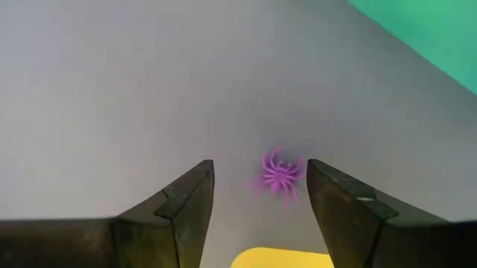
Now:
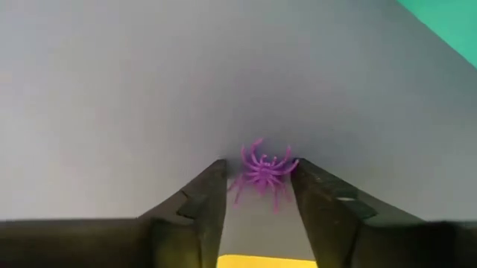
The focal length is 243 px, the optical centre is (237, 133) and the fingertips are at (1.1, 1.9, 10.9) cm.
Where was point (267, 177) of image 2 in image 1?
[282, 180]
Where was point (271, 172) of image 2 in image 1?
[286, 176]
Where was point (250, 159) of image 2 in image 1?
[269, 164]
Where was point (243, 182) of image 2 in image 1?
[260, 183]
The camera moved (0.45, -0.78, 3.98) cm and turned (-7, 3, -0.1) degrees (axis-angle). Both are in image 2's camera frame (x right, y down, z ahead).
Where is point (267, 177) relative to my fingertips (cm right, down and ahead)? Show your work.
Match in image 1: (282, 180)
Lens distortion: small
With the camera's turn undone = (282, 180) rotated by (7, -3, 0.1) degrees = (268, 150)
Parallax in y = 150 - 177 = -27 px
Pixels from centre = 150 - 133 = 17 px
Depth = (focal length × move down - pixels from centre × move ahead) / parallax = (243 × (-0.78) - 17 × 3.98) / (-27) = (-189.54 - 67.66) / (-27) = -257.2 / (-27) = 9.5 cm
Right of the camera = (x - centre x) × depth / focal length = (267 - 237) × 9.5 / 243 = 1.2 cm
Down from the camera = (y - centre y) × depth / focal length = (177 - 133) × 9.5 / 243 = 1.7 cm
Offset = (right, down, depth) - fingertips = (1.2, 1.7, 9.5) - (1.1, 1.9, 10.9) = (0.1, -0.2, -1.4) cm
Between the fingers? yes
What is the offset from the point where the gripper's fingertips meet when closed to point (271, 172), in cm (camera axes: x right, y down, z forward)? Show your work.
Match in image 1: (286, 176)
Lens distortion: small
With the camera's turn undone = (286, 176) rotated by (7, -3, 0.1) degrees = (272, 146)
Parallax in y = 146 - 172 = -26 px
Pixels from centre = 146 - 133 = 13 px
Depth = (focal length × move down - pixels from centre × move ahead) / parallax = (243 × (-0.78) - 13 × 3.98) / (-26) = (-189.54 - 51.74) / (-26) = -241.28 / (-26) = 9.3 cm
Right of the camera = (x - centre x) × depth / focal length = (271 - 237) × 9.3 / 243 = 1.3 cm
Down from the camera = (y - centre y) × depth / focal length = (172 - 133) × 9.3 / 243 = 1.5 cm
Offset = (right, down, depth) - fingertips = (1.3, 1.5, 9.3) - (1.1, 1.9, 10.9) = (0.2, -0.4, -1.6) cm
Between the fingers? yes
